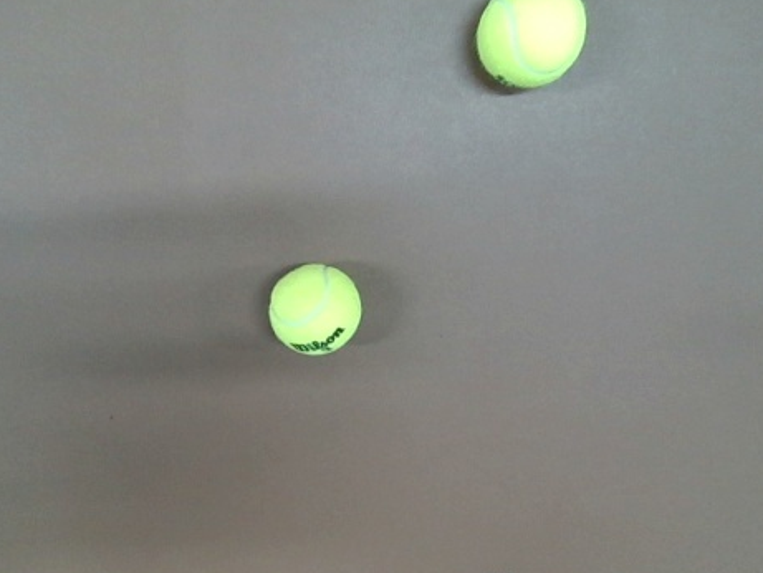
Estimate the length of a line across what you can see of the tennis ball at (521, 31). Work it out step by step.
Physical span ≈ 6.7 cm
Opposite edges: (477, 31), (585, 31)
Span in pixels = 585 − 477 = 108 px
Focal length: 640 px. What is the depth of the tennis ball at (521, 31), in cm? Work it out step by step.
Distance = focal length × physical span / span in pixels = 640 × 6.7 / 108 = 39.7 cm
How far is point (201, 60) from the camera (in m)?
0.460
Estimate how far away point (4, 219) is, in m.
0.501
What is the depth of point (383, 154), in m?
0.476
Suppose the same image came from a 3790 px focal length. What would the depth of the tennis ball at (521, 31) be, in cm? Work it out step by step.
Distance = focal length × physical span / span in pixels = 3790 × 6.7 / 108 = 235.1 cm
